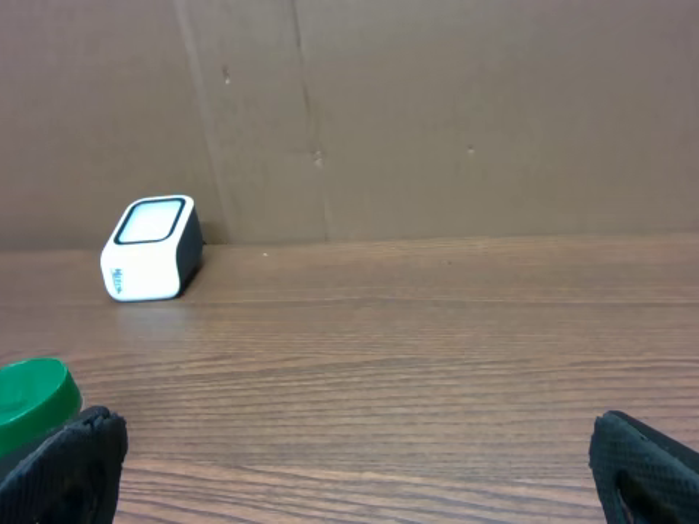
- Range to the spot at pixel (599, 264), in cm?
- 52 cm
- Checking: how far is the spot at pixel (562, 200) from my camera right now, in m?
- 0.58 m
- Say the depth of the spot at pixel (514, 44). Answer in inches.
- 20 in
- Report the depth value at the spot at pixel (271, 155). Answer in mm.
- 626 mm
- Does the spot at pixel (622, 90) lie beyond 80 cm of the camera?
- no
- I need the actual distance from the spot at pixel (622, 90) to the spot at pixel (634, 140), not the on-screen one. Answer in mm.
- 59 mm
